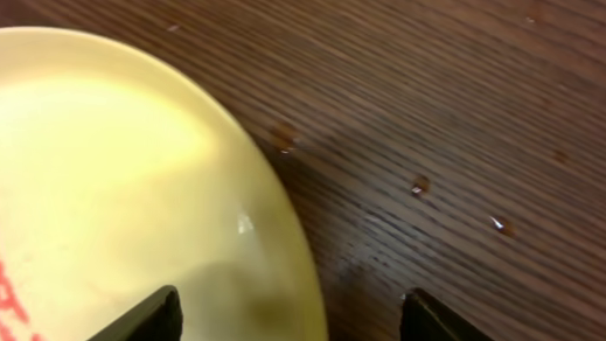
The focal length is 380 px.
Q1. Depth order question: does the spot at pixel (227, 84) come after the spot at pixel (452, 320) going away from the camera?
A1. Yes.

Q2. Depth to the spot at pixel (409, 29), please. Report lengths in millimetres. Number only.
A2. 151

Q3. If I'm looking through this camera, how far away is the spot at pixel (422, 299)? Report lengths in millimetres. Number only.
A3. 85

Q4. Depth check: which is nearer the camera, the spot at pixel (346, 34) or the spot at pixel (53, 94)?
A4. spot at pixel (53, 94)

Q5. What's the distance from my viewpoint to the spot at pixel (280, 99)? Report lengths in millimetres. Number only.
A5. 148

